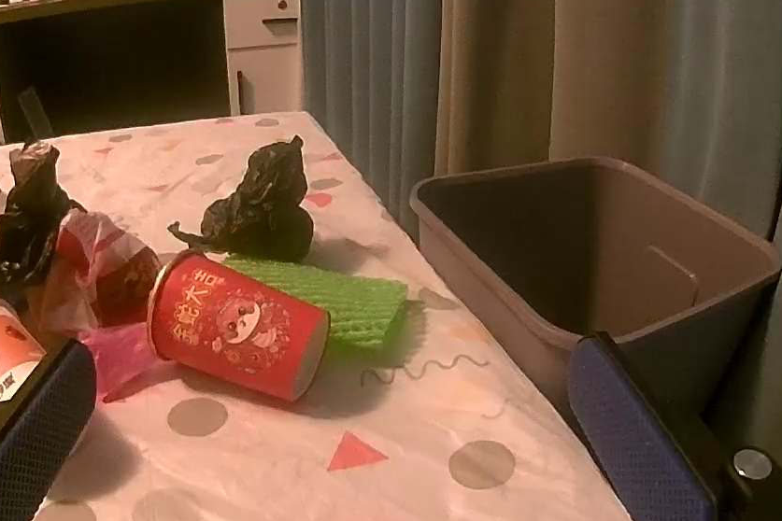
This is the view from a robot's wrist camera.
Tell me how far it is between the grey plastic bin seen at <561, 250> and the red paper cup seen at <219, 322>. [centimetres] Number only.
37.0

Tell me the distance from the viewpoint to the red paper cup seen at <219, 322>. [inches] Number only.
11.0

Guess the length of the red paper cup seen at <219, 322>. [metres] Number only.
0.091

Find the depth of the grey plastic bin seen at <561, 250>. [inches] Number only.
20.5

